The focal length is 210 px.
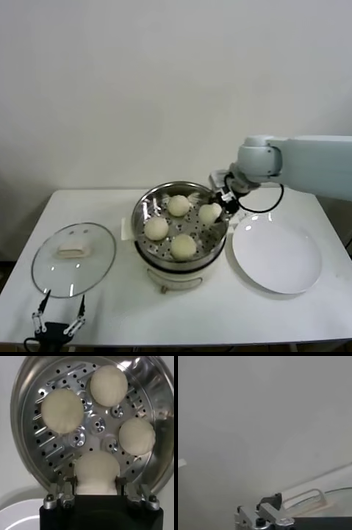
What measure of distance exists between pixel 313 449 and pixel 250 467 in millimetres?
231

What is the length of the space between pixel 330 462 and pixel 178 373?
0.586m

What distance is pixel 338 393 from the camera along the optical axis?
66.9 centimetres

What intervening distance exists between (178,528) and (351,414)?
2.460 feet

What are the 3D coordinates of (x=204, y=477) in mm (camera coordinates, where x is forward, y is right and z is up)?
(815, -207, -121)

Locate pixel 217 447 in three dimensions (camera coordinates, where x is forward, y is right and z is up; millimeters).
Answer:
(790, -158, -17)

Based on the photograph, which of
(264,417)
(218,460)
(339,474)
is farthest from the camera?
(218,460)

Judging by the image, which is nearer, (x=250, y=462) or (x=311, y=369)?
(x=311, y=369)

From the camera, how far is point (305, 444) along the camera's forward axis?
0.715 m

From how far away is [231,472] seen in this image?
0.790 metres

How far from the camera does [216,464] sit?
0.798 meters

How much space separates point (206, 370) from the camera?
76.3 cm

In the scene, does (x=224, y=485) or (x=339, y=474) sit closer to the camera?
(x=339, y=474)

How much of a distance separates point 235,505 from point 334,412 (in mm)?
478

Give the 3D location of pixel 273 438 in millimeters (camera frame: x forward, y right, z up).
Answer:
(739, 32, 14)

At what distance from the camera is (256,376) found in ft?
2.385

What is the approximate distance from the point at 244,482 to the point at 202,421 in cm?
25.1

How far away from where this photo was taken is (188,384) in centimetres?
78.4

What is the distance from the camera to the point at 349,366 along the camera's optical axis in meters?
0.650

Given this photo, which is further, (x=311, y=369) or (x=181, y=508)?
(x=181, y=508)

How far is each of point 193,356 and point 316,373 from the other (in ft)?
1.329

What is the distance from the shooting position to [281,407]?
719mm

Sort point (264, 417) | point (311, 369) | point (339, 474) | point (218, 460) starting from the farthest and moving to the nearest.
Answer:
1. point (218, 460)
2. point (264, 417)
3. point (311, 369)
4. point (339, 474)
